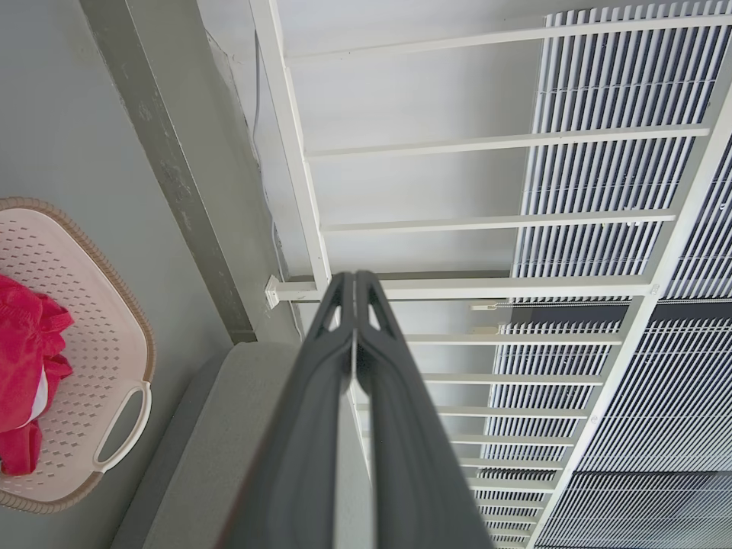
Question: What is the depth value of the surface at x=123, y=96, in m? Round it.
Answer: 0.58 meters

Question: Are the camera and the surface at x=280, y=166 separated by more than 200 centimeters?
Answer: no

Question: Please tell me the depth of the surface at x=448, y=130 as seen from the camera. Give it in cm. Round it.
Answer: 96 centimeters

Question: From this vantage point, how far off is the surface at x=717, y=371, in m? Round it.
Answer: 1.16 meters

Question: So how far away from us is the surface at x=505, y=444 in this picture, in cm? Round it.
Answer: 142 centimeters

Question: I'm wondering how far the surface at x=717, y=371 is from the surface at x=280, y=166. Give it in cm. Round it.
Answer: 144 centimeters

